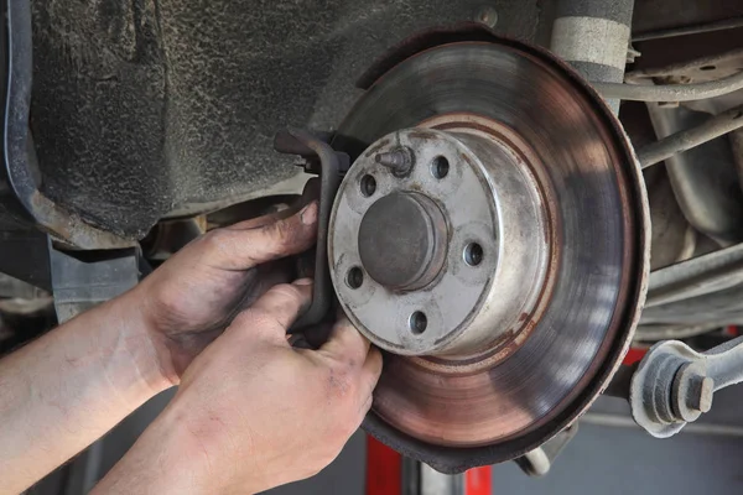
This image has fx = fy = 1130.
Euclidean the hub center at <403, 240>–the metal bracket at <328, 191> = 10.2 cm
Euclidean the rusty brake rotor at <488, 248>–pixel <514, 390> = 11.0 cm
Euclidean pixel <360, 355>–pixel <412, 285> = 7.7 cm
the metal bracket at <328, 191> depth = 81.1 cm
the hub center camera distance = 73.1 cm
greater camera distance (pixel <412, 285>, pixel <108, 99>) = pixel <108, 99>
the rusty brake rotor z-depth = 72.9 cm
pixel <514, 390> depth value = 77.3 cm
